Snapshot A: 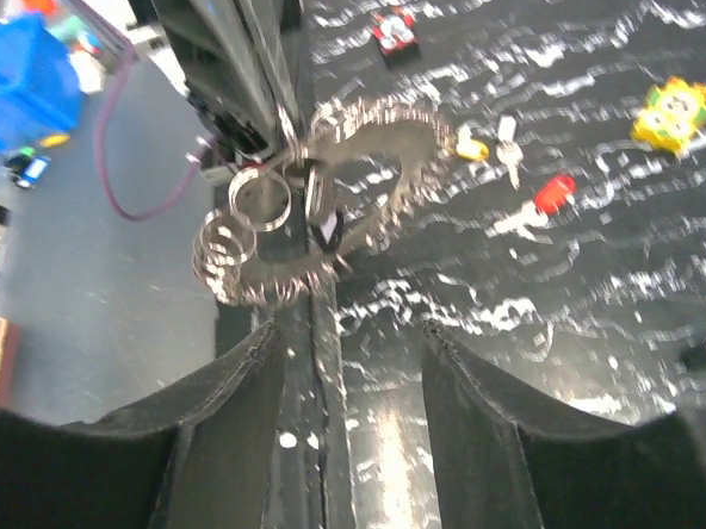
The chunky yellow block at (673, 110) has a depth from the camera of 46 centimeters.
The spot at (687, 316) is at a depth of 41 centimeters.
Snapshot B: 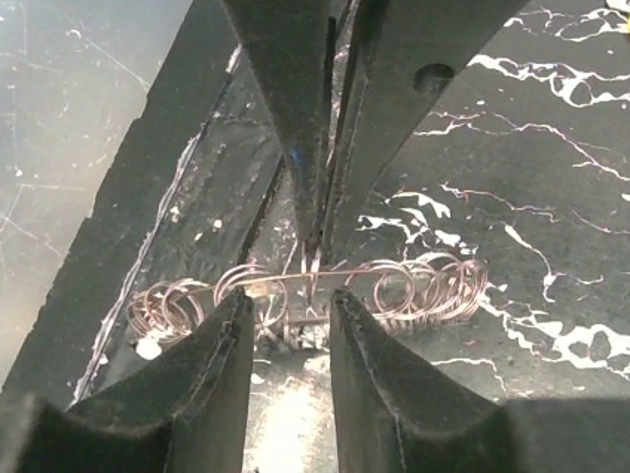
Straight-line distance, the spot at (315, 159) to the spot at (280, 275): 24 centimeters.
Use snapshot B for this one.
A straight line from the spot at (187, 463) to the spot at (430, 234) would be 30 centimeters long.
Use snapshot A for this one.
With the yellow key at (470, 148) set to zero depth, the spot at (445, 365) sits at -42 centimeters.
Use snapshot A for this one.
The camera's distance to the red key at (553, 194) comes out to 48 centimeters.
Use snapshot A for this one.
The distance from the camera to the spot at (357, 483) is 45 centimeters.
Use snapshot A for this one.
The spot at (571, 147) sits 50 centimeters from the camera.
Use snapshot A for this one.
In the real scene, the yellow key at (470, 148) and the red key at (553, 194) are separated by 11 centimeters, point to point.
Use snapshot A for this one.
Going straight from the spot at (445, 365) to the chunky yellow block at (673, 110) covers 49 centimeters.
